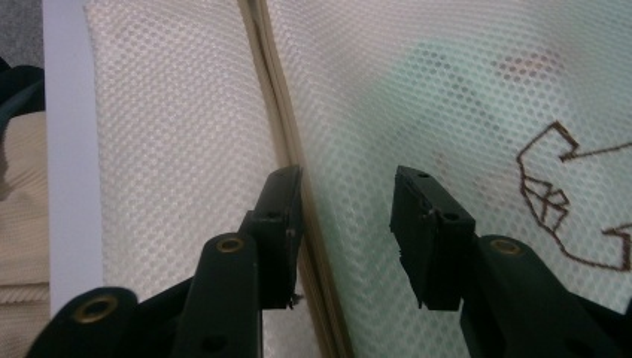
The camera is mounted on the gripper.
* **estimated depth of pixel (351, 111) (inches):** 5.9
* **pixel (354, 275) range from camera (inches):** 4.9
* **pixel (85, 137) depth from viewpoint (inches):** 5.9
* **distance from pixel (288, 21) to pixel (519, 160) (inches):** 5.1
* **true distance pixel (351, 111) to pixel (85, 137) (inches):** 4.9
* **est. distance pixel (354, 275) to pixel (313, 20) (inches):** 5.1
* **pixel (288, 21) distance from lens (inches):** 6.7
* **depth to pixel (313, 20) (inches):** 6.7
